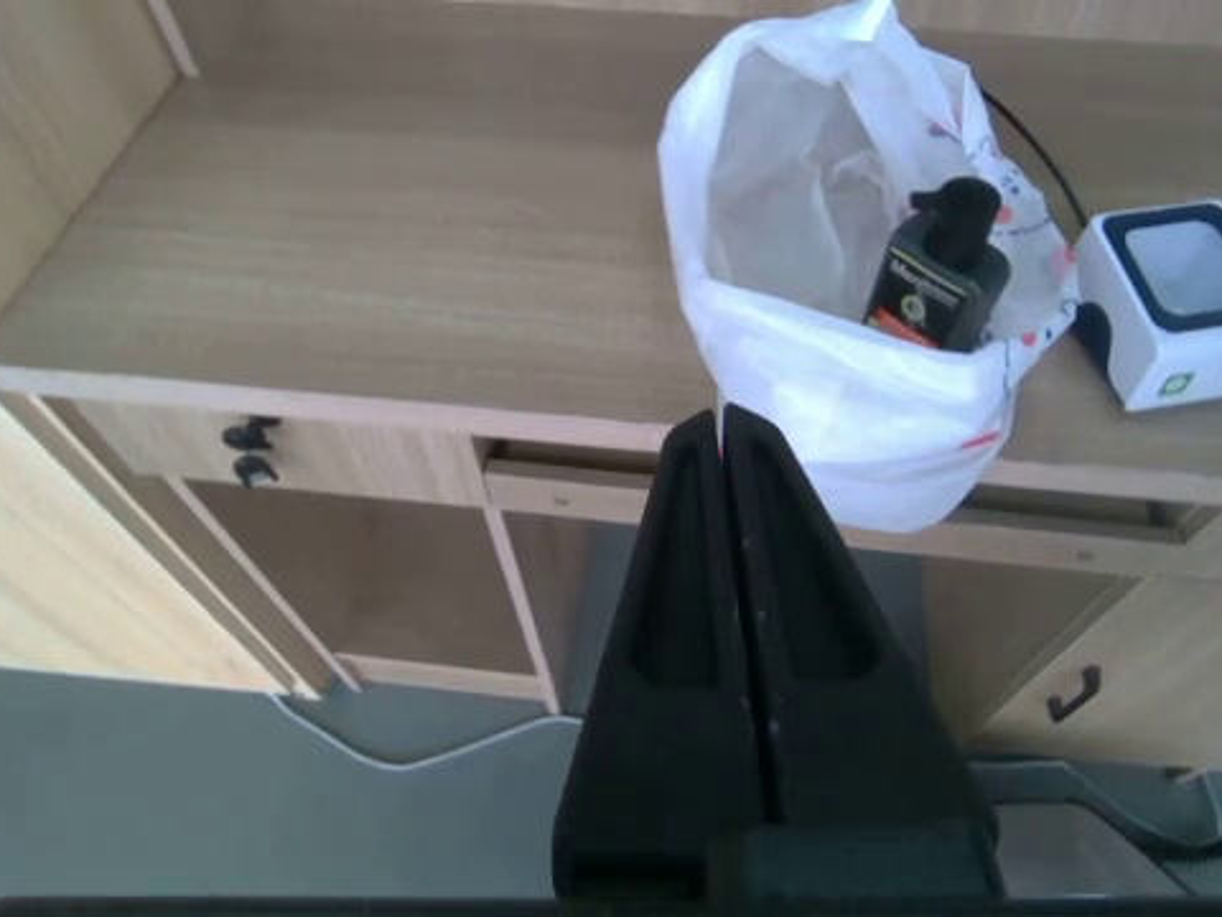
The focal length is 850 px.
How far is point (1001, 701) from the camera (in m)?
0.809
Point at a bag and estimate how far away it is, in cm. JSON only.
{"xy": [826, 118], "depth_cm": 56.9}
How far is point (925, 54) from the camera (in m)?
0.491
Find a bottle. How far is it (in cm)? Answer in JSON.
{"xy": [945, 271], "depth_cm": 42.5}
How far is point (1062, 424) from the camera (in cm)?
48.7
